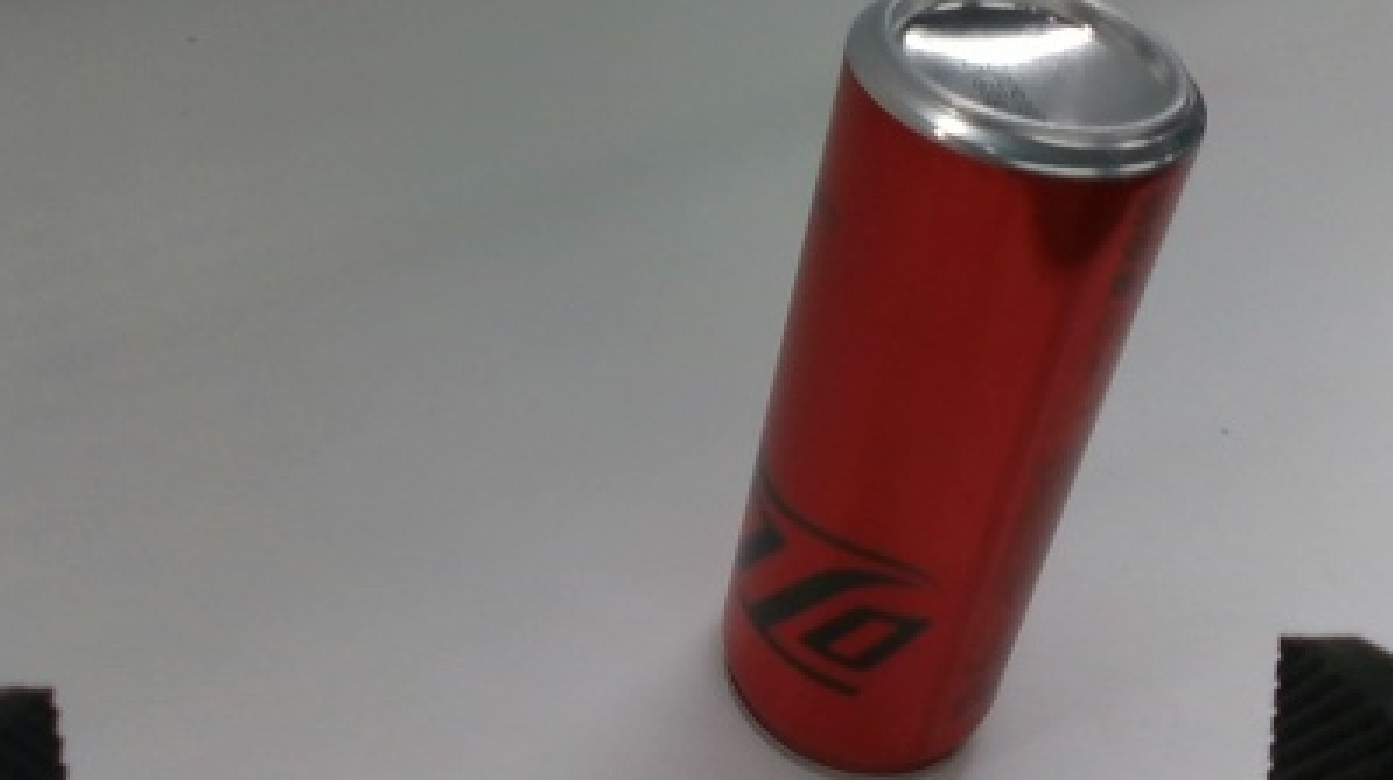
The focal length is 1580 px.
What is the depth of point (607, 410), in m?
0.357
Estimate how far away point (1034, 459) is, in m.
0.246
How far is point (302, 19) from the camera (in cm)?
46.5
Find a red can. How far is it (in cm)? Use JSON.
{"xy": [1013, 141], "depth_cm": 21.5}
